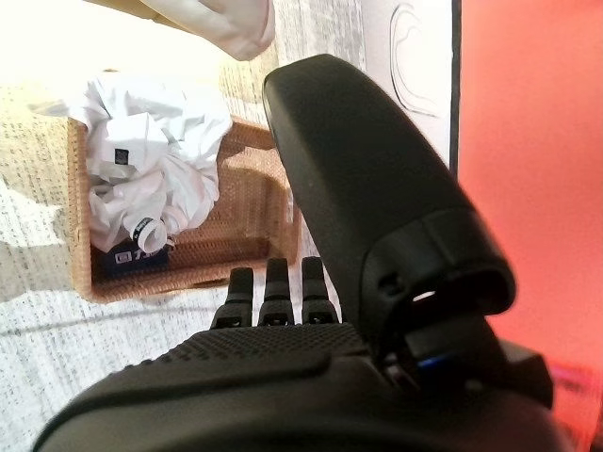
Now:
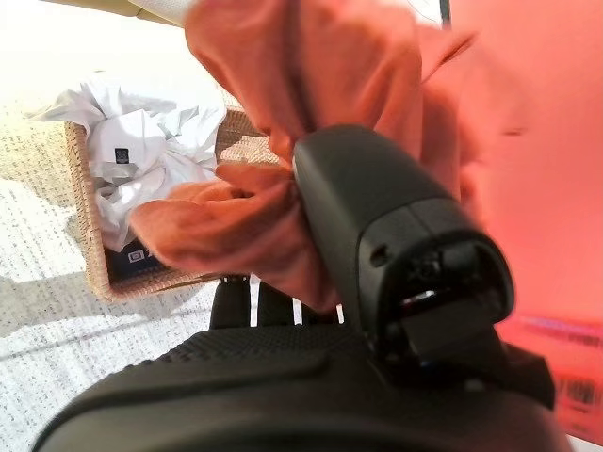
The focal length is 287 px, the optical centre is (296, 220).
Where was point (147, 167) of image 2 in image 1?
[146, 169]
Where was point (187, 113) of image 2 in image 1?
[192, 121]
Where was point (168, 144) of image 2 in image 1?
[169, 149]
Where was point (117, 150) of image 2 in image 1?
[117, 150]
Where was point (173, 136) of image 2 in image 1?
[176, 141]
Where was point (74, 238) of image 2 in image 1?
[63, 232]
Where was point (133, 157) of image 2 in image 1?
[132, 159]
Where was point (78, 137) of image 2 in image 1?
[79, 135]
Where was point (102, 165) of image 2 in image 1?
[100, 163]
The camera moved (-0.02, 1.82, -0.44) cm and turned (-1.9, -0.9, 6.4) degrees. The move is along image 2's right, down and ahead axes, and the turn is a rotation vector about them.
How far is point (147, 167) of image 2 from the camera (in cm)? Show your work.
Match in image 1: (146, 169)
Lens distortion: small
Corrected for the turn = (146, 169) rotated by (1.9, 0.9, -6.4) degrees = (146, 176)
Parallax in y = 176 - 167 = 9 px, too small to triangulate
Depth ~ 45.8 cm
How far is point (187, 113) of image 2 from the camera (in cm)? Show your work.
Match in image 1: (192, 121)
Lens distortion: small
Corrected for the turn = (192, 121) rotated by (1.9, 0.9, -6.4) degrees = (185, 123)
Parallax in y = 123 - 113 = 10 px
Pixels from centre = 123 - 220 = -97 px
Depth = (focal length * move down - pixels from centre * move ahead) / parallax = (287 * 1.82 - (-97) * (-0.44)) / 10 = (522.34 - 42.68) / 10 = 479.66 / 10 = 48.0 cm
